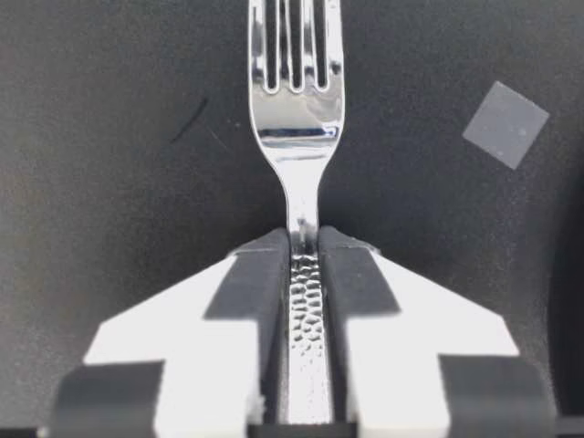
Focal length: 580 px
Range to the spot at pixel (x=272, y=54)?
About 13.3 cm
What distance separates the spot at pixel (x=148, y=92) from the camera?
About 14.7 cm
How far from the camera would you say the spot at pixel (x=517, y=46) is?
About 14.9 cm
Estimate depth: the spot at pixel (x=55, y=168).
About 14.9 cm
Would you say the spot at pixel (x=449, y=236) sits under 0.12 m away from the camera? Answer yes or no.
No
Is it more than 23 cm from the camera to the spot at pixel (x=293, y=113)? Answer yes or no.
No
